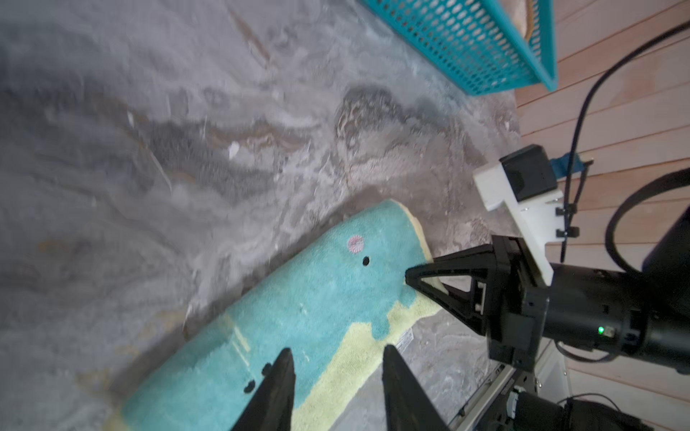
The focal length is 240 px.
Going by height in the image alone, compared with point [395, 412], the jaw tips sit higher.
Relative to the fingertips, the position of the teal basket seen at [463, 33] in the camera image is higher.
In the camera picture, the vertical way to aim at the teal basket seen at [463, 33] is up.
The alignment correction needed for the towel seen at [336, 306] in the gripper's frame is 1 millimetre to the right and 65 millimetres down.
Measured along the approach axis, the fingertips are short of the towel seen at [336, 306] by 93 millimetres.
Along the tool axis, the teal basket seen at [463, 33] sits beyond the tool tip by 288 millimetres.
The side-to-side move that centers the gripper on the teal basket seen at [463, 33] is 155 millimetres to the right.
